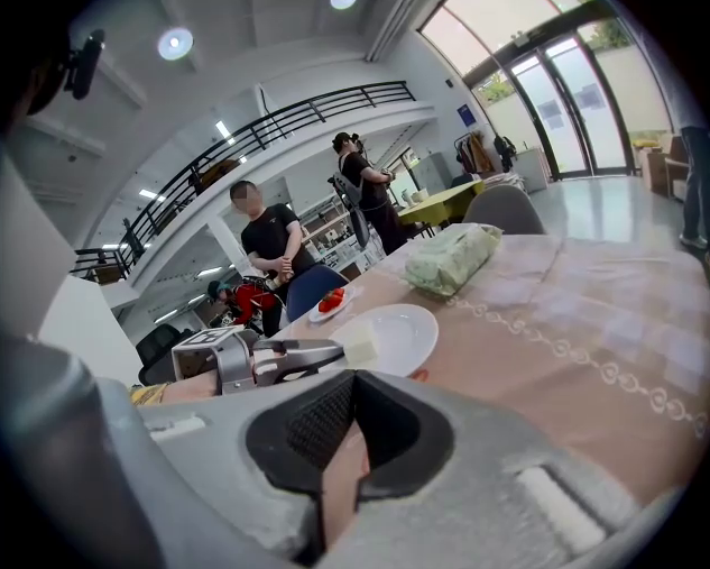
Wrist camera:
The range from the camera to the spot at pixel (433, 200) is 145.7 cm.
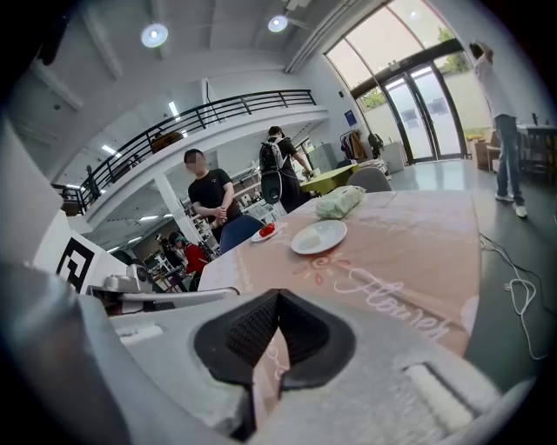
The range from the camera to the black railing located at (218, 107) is 256.1 cm.
